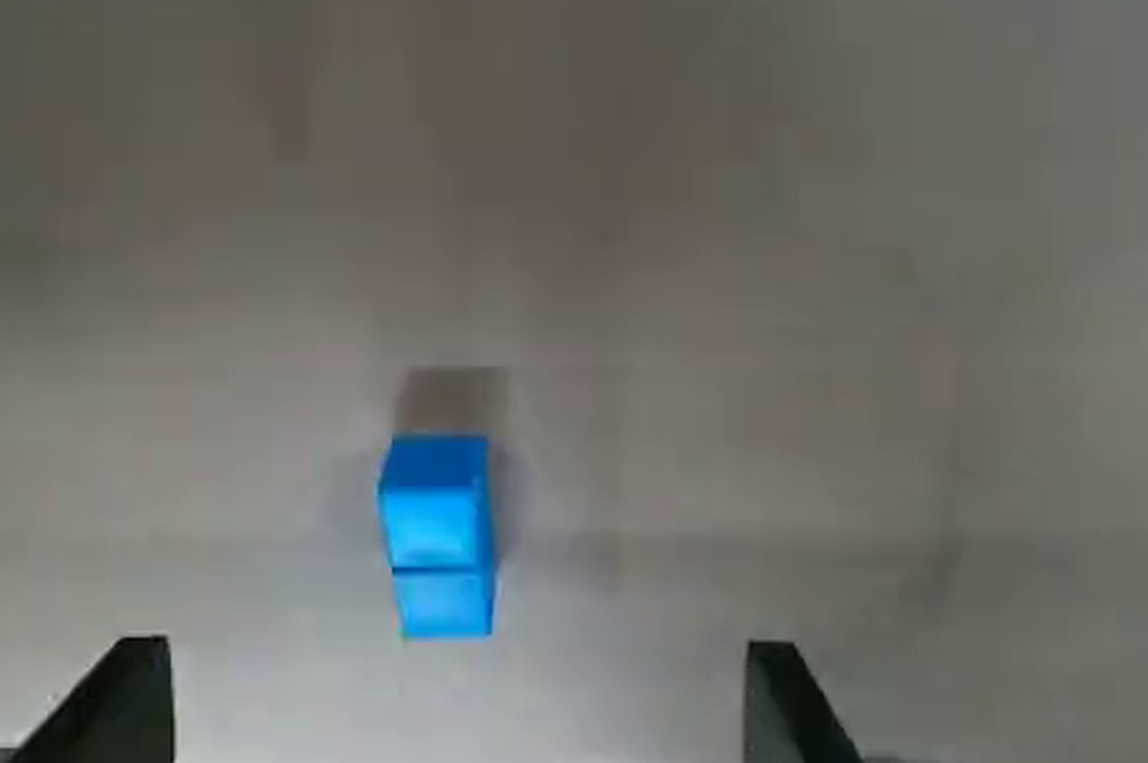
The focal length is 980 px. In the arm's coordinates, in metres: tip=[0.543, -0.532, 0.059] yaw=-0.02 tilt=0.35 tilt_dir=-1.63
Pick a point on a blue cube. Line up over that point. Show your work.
Blue cube: at (440, 533)
Going straight down, the gripper lands at: (478, 522)
Error right in the image ≈ -0.008 m
Error up in the image ≈ -0.002 m
Image right, in the arm's axes = (cos(yaw), sin(yaw)) = (cos(-0.02), sin(-0.02)) = (1.000, -0.020)
Image up, in the arm's axes = (-sin(yaw), cos(yaw)) = (0.020, 1.000)
Move = error right · image right + error up · image up = -0.008 · (1.000, -0.020) + (-0.002) · (0.020, 1.000) = (-0.008, -0.002) m
Goal = tip + move = (0.543, -0.532) + (-0.008, -0.002) = (0.535, -0.534) m
Distance to move = √((-0.008)² + (-0.002)²) = 0.008 m
Already lined up (within 0.02 m)? 0.008 < 0.02, so yes
